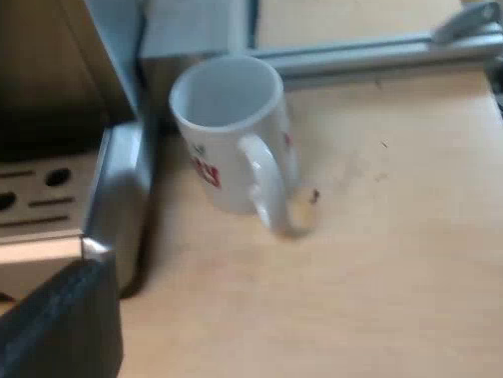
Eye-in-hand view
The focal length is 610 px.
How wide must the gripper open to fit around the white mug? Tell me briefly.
Somewhere near 0.08 m.
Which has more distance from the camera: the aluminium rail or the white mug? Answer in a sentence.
The aluminium rail is the more distant one.
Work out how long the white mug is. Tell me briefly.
0.12 m end to end.
